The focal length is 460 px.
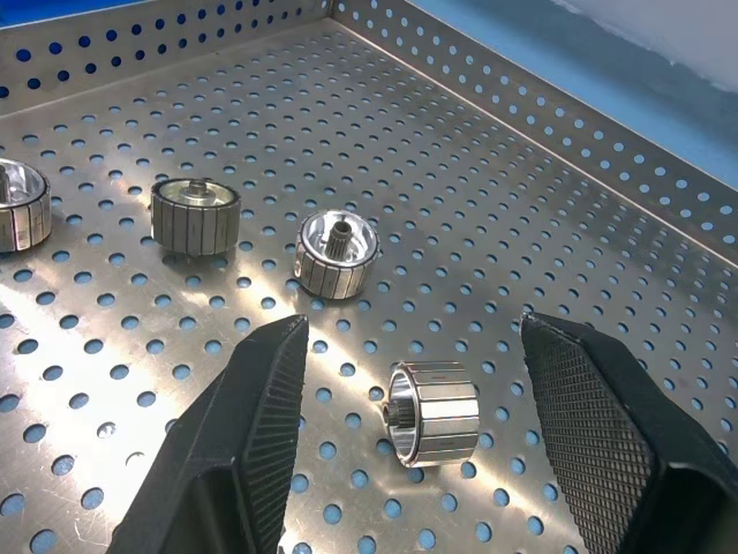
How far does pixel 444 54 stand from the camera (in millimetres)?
386

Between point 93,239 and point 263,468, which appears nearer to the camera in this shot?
point 263,468

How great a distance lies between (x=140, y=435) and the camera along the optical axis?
0.531ft

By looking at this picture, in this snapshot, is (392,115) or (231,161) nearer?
(231,161)

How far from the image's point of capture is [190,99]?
29.7 centimetres

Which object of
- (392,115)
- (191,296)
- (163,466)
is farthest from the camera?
(392,115)

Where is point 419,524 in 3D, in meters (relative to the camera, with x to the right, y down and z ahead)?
(0.021, 0.092, 0.168)

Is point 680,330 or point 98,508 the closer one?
point 98,508

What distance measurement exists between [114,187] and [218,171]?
55 millimetres

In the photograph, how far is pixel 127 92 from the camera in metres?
0.28

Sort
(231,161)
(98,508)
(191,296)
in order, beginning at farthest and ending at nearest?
1. (231,161)
2. (191,296)
3. (98,508)

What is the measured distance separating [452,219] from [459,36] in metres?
0.18

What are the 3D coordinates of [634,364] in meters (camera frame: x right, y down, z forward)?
(0.044, 0.014, 0.074)

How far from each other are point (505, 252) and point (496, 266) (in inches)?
0.65

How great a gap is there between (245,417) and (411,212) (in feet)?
0.76

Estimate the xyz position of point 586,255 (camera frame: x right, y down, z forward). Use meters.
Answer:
(0.149, -0.013, 0.302)

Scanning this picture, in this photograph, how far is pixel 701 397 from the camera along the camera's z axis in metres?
0.24

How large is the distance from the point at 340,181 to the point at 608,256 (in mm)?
187

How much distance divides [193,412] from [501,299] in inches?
8.38

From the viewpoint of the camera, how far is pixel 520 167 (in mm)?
354

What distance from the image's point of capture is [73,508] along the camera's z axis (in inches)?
5.61

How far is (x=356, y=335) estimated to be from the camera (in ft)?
0.70

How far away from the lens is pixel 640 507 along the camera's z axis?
0.199 feet
